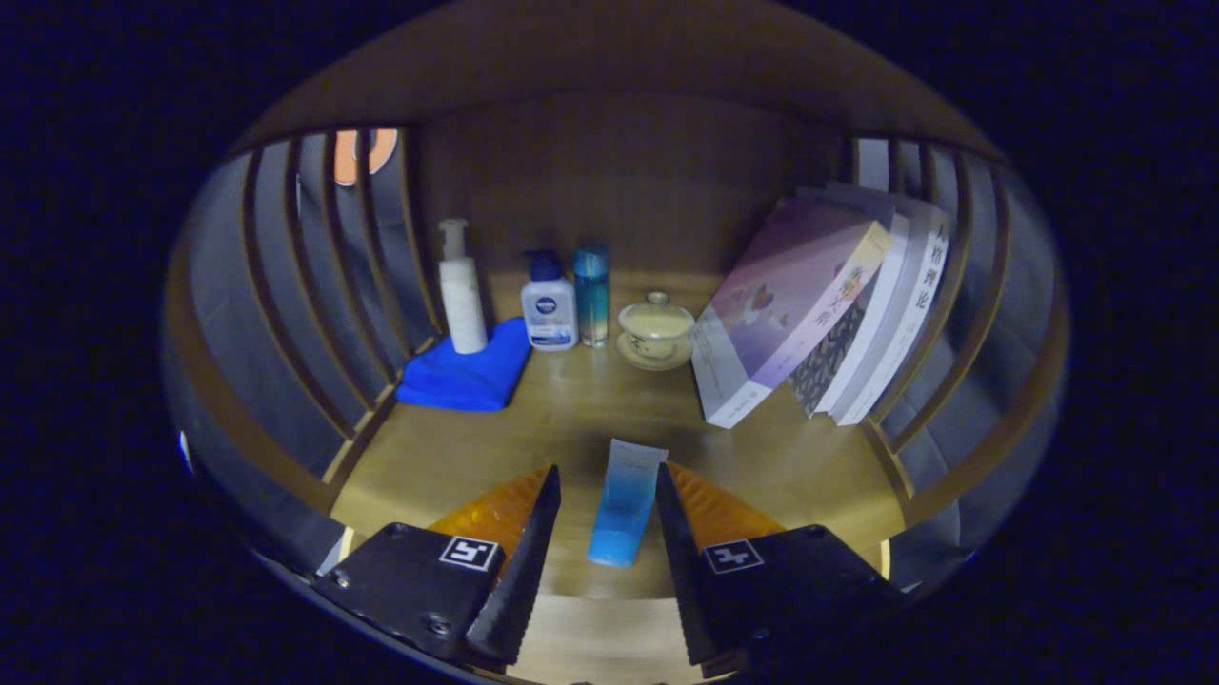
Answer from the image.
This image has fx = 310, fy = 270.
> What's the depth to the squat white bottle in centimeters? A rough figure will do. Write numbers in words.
Thirty-three centimetres
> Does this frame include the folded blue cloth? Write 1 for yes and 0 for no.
1
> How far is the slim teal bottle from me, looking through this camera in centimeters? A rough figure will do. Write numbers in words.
Thirty-four centimetres
